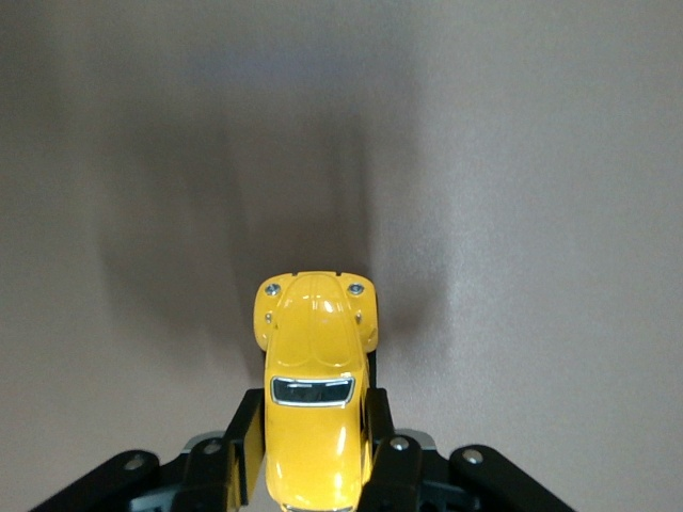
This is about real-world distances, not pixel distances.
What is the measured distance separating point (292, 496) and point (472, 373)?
3.48 inches

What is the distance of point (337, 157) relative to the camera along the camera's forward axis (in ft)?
0.533

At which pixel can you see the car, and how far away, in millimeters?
[312, 384], 130 millimeters

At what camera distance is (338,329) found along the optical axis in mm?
135

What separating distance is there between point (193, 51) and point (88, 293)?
0.360 ft

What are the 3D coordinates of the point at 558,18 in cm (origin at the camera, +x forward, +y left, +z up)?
(15.1, -7.9, 8.8)

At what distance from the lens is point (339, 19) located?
0.154 metres

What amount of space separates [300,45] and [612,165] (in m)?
0.129

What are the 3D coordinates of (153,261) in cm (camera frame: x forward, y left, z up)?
(17.3, 8.0, -0.2)

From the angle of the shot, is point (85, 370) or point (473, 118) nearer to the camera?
point (473, 118)

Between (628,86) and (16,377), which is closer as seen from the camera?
(628,86)

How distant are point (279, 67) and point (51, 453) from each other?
0.200m

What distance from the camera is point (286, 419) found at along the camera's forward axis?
13.0cm

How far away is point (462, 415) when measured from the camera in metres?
0.179

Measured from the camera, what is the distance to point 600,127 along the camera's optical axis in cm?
15.7

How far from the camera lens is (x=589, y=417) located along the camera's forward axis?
17.7 centimetres

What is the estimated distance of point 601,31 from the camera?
0.151 metres
